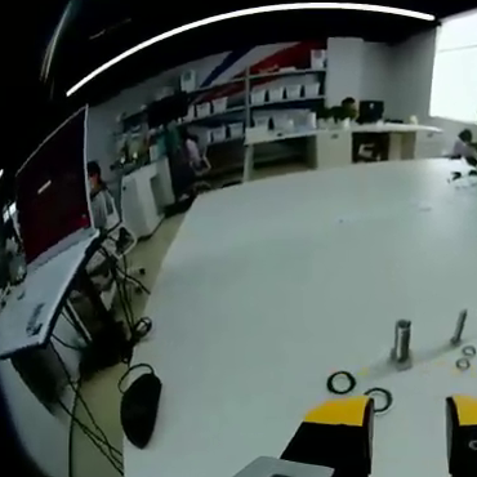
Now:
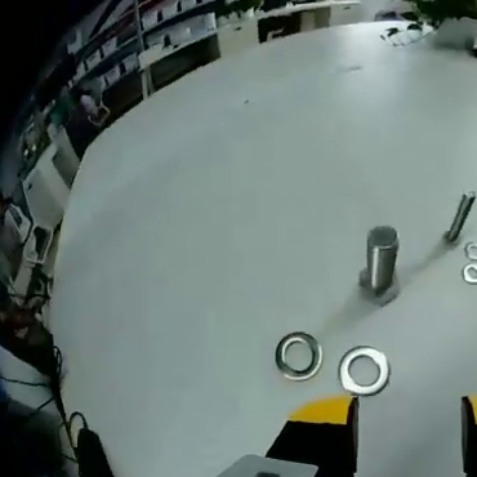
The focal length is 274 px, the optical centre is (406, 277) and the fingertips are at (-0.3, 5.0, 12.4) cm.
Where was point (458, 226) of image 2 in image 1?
[457, 333]
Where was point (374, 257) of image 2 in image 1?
[397, 334]
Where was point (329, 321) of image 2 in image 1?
[363, 370]
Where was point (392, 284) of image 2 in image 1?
[408, 357]
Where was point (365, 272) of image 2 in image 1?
[394, 349]
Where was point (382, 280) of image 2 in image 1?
[401, 353]
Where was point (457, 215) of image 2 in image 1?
[457, 326]
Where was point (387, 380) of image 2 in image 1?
[394, 406]
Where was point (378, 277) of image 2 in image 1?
[399, 351]
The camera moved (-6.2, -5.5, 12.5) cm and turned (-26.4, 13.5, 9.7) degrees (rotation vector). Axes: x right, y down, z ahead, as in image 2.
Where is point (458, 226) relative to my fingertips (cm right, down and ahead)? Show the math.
In image 1: (457, 333)
Lens distortion: small
Corrected for the turn = (457, 333) rotated by (26.4, -13.5, -9.7) degrees = (389, 201)
Shift in x = 389 - 458 = -69 px
Pixels from centre = 389 - 406 = -17 px
Depth = (focal length * move right - pixels from centre * move ahead) / shift = (274 * (-6.2) - (-17) * 12.5) / (-69) = (-1698.8 - (-212.5)) / (-69) = -1486.3 / (-69) = 21.5 cm
Right of the camera = (x - centre x) * depth / focal length = (458 - 406) * 21.5 / 274 = 4.1 cm
Down from the camera = (y - centre y) * depth / focal length = (226 - 277) * 21.5 / 274 = -4.0 cm
Offset = (right, down, depth) - fingertips = (4.1, -4.0, 21.5) - (-0.3, 5.0, 12.4) = (4.4, -9.0, 9.1) cm
Is that point where the fingertips would close? no
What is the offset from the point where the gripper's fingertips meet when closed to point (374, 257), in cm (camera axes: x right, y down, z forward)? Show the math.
In image 1: (397, 334)
Lens distortion: small
Corrected for the turn = (397, 334) rotated by (26.4, -13.5, -9.7) degrees = (328, 212)
Shift in x = 328 - 374 = -46 px
Pixels from centre = 328 - 406 = -78 px
Depth = (focal length * move right - pixels from centre * move ahead) / shift = (274 * (-6.2) - (-78) * 12.5) / (-46) = (-1698.8 - (-975)) / (-46) = -723.8 / (-46) = 15.7 cm
Right of the camera = (x - centre x) * depth / focal length = (374 - 406) * 15.7 / 274 = -1.8 cm
Down from the camera = (y - centre y) * depth / focal length = (257 - 277) * 15.7 / 274 = -1.1 cm
Offset = (right, down, depth) - fingertips = (-1.8, -1.1, 15.7) - (-0.3, 5.0, 12.4) = (-1.5, -6.1, 3.3) cm
Is that point where the fingertips would close? no
